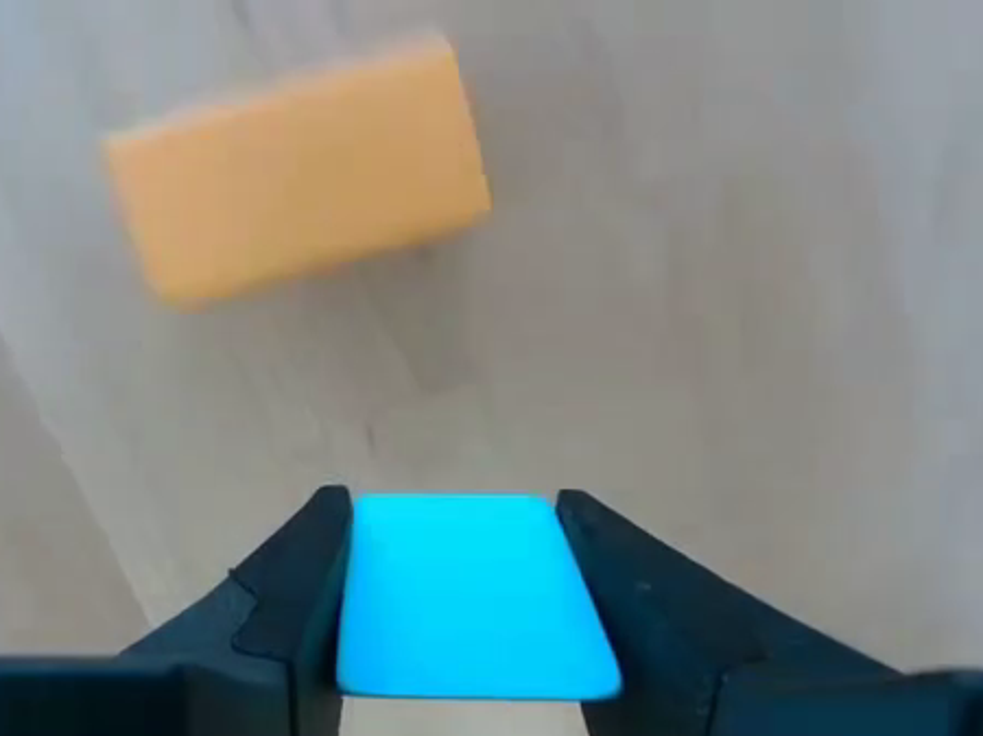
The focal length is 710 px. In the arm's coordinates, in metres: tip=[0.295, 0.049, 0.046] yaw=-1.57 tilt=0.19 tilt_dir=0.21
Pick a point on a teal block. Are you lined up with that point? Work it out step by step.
Teal block: pixel (453, 601)
Spot straight below the gripper: (459, 523)
Error right in the image ≈ -0.002 m
Error up in the image ≈ 0.001 m
Image right, in the arm's axes = (cos(yaw), sin(yaw)) = (cos(-1.57), sin(-1.57)) = (0.001, -1.000)
Image up, in the arm's axes = (-sin(yaw), cos(yaw)) = (1.000, 0.001)
Move = error right × image right + error up × image up = -0.002 × (0.001, -1.000) + 0.001 × (1.000, 0.001) = (0.001, 0.002) m
Target = tip + move = (0.295, 0.049) + (0.001, 0.002) = (0.296, 0.051) m
Length of the move = √(0.001² + 0.002²) = 0.002 m
Lined up (within 0.02 m)? 0.002 < 0.02, so yes
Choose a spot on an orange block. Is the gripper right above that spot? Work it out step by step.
Orange block: pixel (298, 167)
Spot straight below the gripper: (459, 523)
Error right in the image ≈ -0.027 m
Error up in the image ≈ 0.056 m
Image right, in the arm's axes = (cos(yaw), sin(yaw)) = (cos(-1.57), sin(-1.57)) = (0.001, -1.000)
Image up, in the arm's axes = (-sin(yaw), cos(yaw)) = (1.000, 0.001)
Move = error right × image right + error up × image up = -0.027 × (0.001, -1.000) + 0.056 × (1.000, 0.001) = (0.056, 0.027) m
Target = tip + move = (0.295, 0.049) + (0.056, 0.027) = (0.351, 0.076) m
Length of the move = √(0.056² + 0.027²) = 0.062 m
Lined up (within 0.02 m)? 0.062 ≥ 0.02, so no
